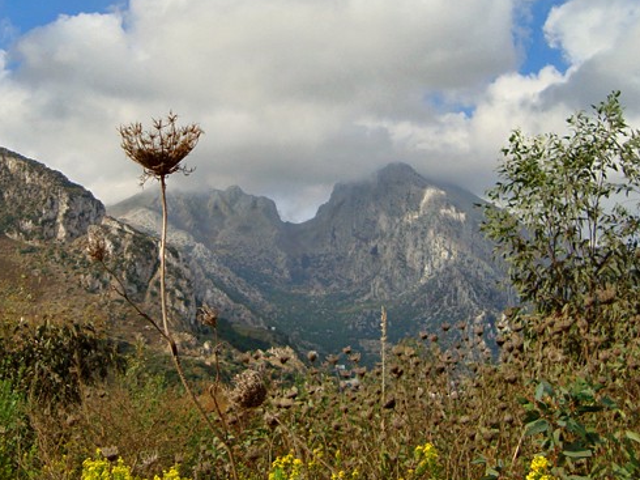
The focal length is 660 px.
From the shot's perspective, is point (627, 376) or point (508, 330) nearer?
point (627, 376)

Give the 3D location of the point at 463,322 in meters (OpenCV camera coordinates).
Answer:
(1.49, 0.86, 7.26)

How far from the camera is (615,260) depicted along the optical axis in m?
10.8

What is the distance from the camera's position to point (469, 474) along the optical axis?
14.8ft

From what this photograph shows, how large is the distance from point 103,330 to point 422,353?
5906 millimetres

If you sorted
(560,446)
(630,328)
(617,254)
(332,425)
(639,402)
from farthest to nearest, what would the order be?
1. (617,254)
2. (630,328)
3. (332,425)
4. (639,402)
5. (560,446)

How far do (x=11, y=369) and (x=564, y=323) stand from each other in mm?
7533

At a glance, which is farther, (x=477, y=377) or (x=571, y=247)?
(x=571, y=247)

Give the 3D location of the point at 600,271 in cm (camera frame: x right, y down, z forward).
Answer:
(433, 46, 1089)

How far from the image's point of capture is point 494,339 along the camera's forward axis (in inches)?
290

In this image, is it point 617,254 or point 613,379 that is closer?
point 613,379

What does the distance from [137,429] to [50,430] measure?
1018 mm

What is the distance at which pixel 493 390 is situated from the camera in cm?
601

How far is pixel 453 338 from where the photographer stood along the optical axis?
305 inches

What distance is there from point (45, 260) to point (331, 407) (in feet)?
244

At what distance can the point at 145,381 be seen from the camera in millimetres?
9453

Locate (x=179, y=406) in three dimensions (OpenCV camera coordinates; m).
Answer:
(-1.67, 1.96, 7.83)

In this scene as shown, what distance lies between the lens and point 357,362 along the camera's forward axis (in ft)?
23.2

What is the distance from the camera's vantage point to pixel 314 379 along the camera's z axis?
24.4 ft

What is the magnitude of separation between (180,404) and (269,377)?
1937 millimetres

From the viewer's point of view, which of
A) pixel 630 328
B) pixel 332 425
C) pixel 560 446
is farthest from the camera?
pixel 630 328

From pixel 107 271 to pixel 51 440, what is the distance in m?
5.17

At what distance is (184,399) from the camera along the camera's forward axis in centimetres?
791
